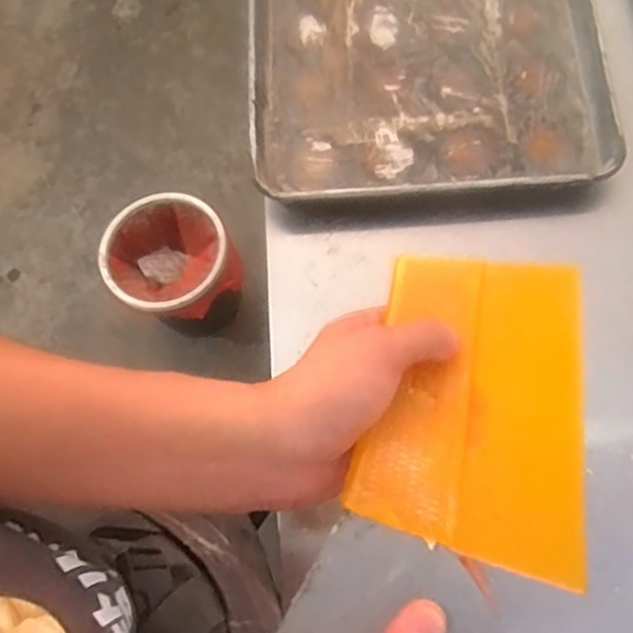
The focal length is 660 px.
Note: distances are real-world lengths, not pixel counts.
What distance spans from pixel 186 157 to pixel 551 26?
3.716ft

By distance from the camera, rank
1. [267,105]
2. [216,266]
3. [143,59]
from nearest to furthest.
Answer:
[267,105], [216,266], [143,59]

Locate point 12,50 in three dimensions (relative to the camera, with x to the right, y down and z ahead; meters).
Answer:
(-0.883, -0.777, 1.976)

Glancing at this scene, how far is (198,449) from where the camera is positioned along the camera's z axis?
0.319m

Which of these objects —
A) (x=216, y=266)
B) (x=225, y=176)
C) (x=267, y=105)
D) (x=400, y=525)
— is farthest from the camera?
(x=225, y=176)

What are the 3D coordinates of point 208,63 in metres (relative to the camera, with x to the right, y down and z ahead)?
(-0.295, -0.700, 1.834)

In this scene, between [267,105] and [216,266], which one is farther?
[216,266]

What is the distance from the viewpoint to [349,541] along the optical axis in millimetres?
310

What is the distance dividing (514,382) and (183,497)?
18.1 cm

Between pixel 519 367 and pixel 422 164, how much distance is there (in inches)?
17.45

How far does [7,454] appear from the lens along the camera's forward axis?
0.337 metres

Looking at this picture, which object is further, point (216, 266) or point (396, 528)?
point (216, 266)

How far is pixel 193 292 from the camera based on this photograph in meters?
1.316

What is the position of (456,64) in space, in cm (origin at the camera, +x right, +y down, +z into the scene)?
(17.2, -30.9, 79.7)

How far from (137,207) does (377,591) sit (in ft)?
4.017

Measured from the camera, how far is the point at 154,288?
1.434 meters

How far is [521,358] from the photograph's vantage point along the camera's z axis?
1.184 feet

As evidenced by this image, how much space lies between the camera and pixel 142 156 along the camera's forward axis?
5.799 ft

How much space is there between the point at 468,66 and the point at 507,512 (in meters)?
0.636

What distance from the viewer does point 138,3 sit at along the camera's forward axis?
1967 mm

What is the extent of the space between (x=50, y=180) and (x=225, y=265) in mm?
707

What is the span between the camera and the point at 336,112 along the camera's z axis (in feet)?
2.607

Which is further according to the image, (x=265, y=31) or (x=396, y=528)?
(x=265, y=31)
